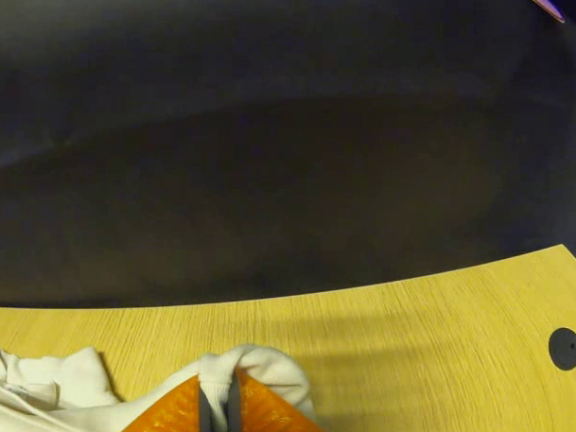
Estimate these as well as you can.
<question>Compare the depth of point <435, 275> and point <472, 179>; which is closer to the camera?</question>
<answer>point <472, 179></answer>
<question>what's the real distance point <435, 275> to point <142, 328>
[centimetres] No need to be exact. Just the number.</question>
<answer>28</answer>
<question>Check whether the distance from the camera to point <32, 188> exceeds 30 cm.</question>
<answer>no</answer>
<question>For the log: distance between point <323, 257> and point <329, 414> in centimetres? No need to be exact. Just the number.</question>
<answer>14</answer>
